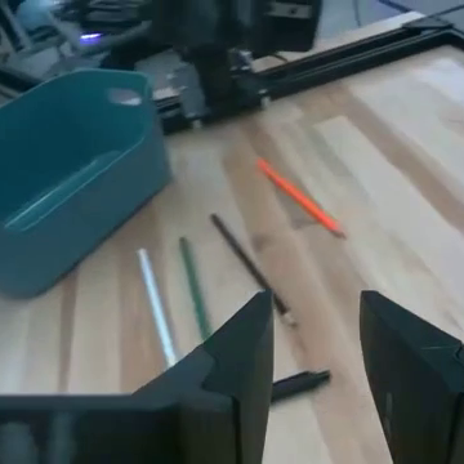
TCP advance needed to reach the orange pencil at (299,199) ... 33.2 centimeters
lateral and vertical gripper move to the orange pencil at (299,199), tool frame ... right by 1.2 centimeters, down by 6.6 centimeters
